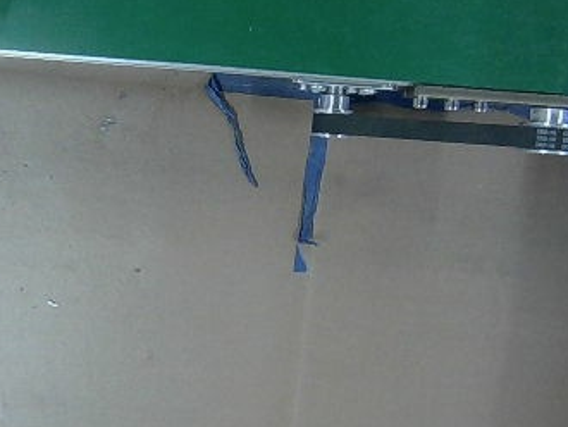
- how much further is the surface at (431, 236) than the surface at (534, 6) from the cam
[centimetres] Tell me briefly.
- Close to 8.1 centimeters.
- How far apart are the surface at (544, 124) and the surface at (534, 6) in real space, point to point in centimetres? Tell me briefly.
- Best guess: 5.4 centimeters.
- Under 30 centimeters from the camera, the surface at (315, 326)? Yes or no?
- no
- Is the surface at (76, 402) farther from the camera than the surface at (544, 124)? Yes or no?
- yes
